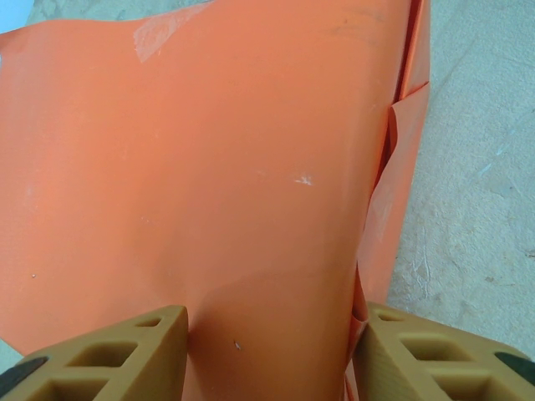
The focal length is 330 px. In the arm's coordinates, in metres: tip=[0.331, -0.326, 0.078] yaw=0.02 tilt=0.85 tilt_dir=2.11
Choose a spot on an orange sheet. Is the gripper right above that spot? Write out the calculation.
Orange sheet: at (192, 152)
Where the gripper would land: (266, 317)
Gap right in the image ≈ -0.018 m
Gap up in the image ≈ 0.049 m
Image right, in the arm's axes = (cos(yaw), sin(yaw)) = (cos(0.02), sin(0.02)) = (1.000, 0.020)
Image up, in the arm's axes = (-sin(yaw), cos(yaw)) = (-0.020, 1.000)
Move = gap right × image right + gap up × image up = -0.018 × (1.000, 0.020) + 0.049 × (-0.020, 1.000) = (-0.019, 0.049) m
Goal = tip + move = (0.331, -0.326) + (-0.019, 0.049) = (0.312, -0.277) m
Length of the move = √((-0.019)² + 0.049²) = 0.053 m
Lined up (within 0.02 m)? 0.053 ≥ 0.02, so no
